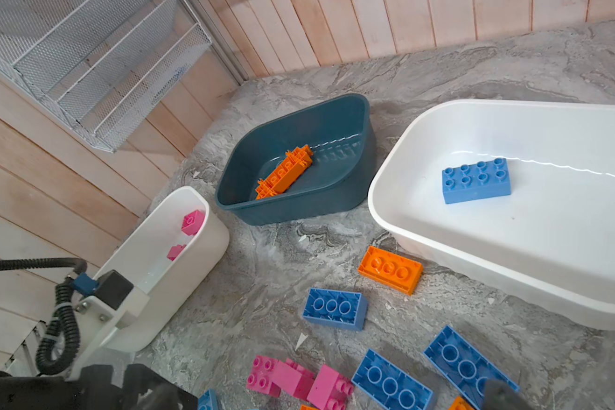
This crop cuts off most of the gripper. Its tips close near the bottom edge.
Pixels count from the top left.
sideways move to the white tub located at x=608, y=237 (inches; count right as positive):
9
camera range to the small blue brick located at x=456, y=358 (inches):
10
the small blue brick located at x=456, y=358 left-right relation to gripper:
right
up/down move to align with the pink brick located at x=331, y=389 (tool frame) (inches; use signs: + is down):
6
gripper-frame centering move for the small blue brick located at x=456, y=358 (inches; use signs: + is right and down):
(4, 5)
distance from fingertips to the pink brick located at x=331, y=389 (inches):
8
